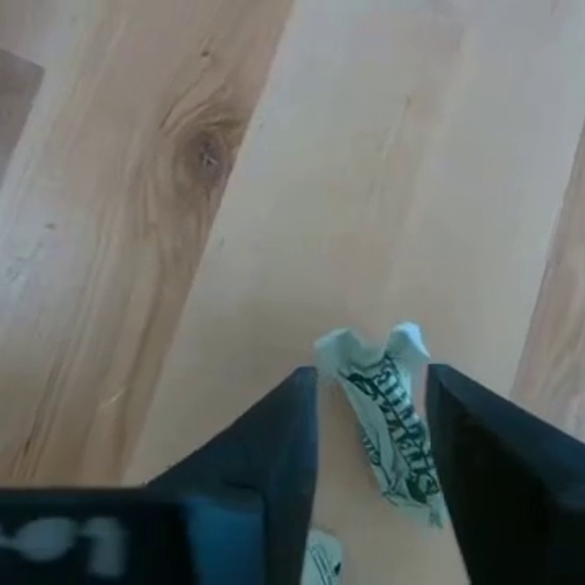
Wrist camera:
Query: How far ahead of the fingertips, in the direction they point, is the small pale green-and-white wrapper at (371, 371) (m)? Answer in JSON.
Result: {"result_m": 0.014}
